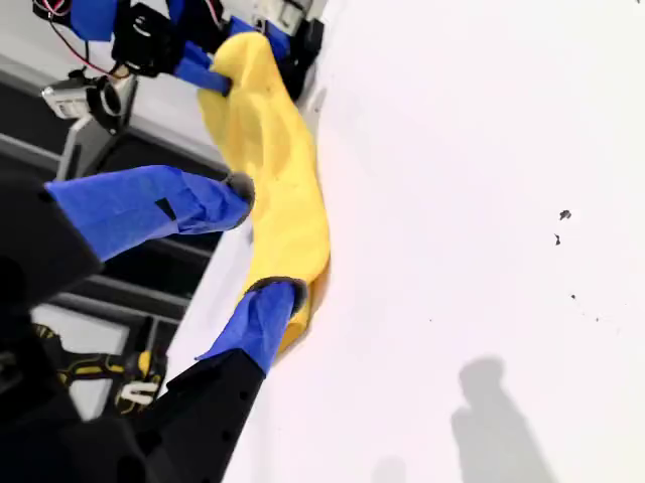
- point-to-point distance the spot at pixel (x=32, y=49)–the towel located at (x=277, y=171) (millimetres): 2195
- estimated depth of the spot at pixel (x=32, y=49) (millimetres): 2031
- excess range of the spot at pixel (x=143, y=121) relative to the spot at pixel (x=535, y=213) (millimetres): 2279
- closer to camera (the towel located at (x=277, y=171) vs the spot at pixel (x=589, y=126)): spot at pixel (x=589, y=126)
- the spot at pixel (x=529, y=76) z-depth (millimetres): 187
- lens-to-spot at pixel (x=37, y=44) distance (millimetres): 2029
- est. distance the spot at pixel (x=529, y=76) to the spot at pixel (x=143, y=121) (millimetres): 2554
